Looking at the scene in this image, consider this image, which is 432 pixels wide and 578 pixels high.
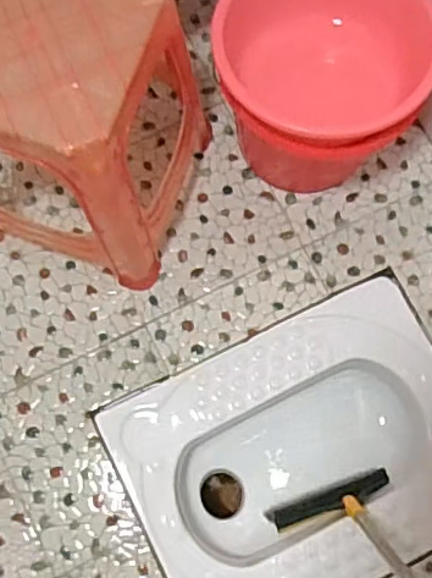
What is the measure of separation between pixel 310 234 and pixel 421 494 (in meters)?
0.463

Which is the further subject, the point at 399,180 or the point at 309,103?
the point at 399,180

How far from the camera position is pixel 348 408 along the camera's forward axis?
1.215 meters

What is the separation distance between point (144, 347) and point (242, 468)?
31.5 centimetres

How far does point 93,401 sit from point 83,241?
0.260m

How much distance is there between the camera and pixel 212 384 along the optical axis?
1.129m

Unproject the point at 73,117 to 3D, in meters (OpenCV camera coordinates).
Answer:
(-0.157, -0.188, 0.761)

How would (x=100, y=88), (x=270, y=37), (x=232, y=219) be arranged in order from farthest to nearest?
(x=232, y=219) > (x=270, y=37) > (x=100, y=88)

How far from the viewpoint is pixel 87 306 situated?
3.741 ft

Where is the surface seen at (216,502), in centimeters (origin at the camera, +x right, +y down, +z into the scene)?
(0.1, 43.8, 138.4)

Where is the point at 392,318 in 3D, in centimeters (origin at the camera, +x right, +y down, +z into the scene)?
(29.5, 5.0, 114.4)

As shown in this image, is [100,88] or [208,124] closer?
[100,88]

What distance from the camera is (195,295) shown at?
3.796 ft

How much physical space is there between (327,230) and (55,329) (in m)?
0.489

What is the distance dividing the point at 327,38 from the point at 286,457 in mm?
717

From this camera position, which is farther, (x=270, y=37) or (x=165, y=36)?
(x=270, y=37)

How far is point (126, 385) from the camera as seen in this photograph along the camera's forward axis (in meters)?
1.120

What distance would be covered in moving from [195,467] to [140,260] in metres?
0.408

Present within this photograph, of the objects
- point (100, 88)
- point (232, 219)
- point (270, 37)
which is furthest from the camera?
point (232, 219)

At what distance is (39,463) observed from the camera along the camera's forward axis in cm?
108.0

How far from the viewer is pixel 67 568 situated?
104.3 cm

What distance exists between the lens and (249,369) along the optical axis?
3.717 ft

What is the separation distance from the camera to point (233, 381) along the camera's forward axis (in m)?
1.130
